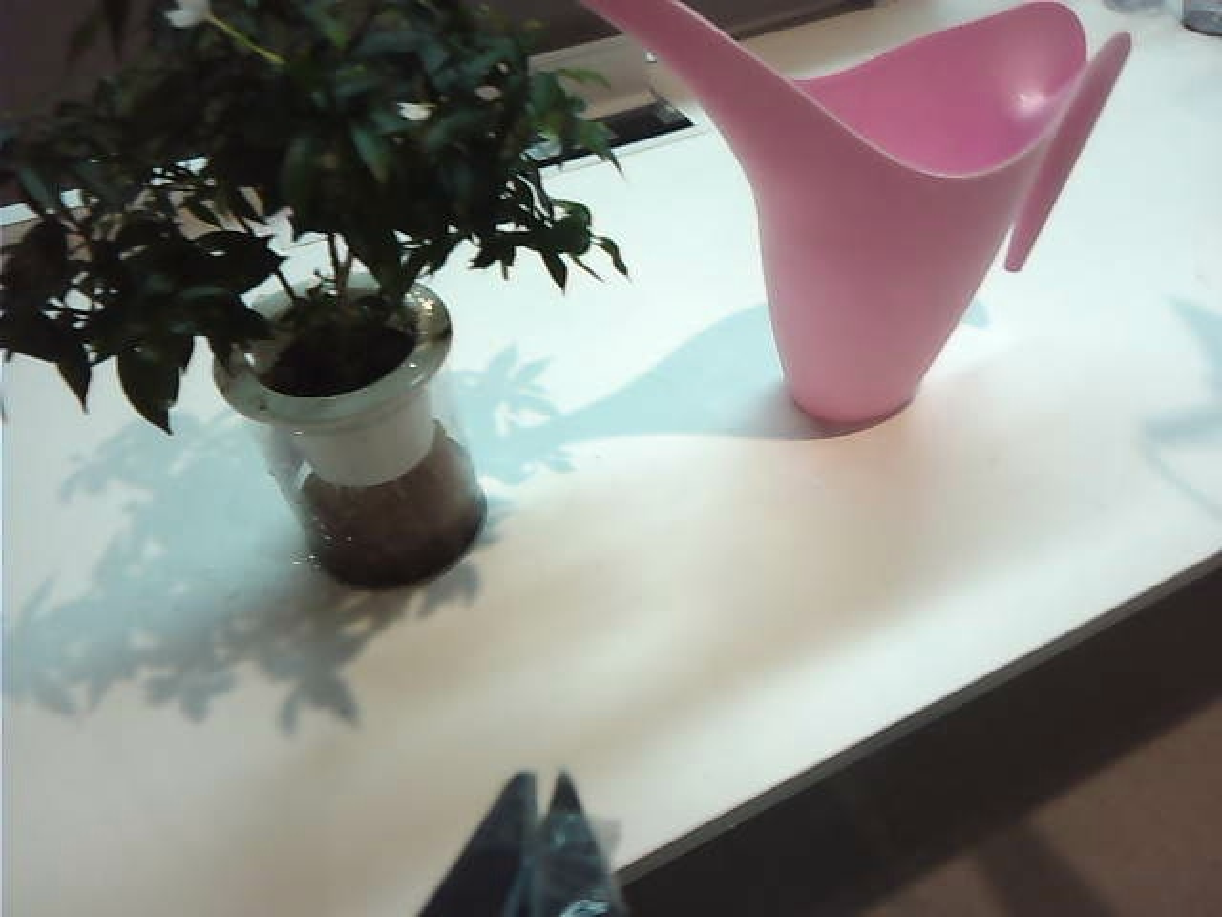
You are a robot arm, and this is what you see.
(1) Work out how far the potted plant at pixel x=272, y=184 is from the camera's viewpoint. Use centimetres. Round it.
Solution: 34 centimeters.
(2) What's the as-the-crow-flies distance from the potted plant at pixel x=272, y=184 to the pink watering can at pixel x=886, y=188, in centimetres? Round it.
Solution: 26 centimeters.
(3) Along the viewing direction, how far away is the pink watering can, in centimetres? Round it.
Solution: 39 centimeters.
